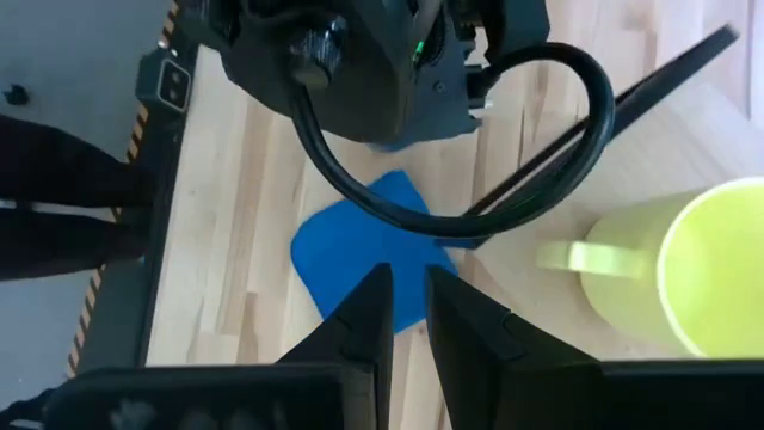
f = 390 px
fingertips to the yellow mug, forward component along the approach axis only? Round it. Tell me briefly.

It's 11 cm.

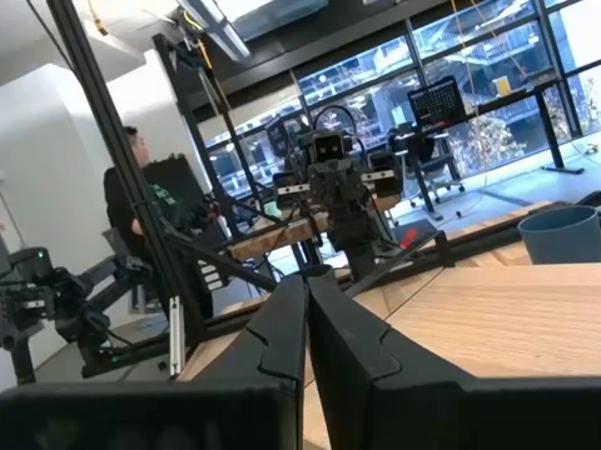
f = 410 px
fingertips to the blue cup, forward component along the approach axis only? Round it. Tell me briefly.

It's 31 cm.

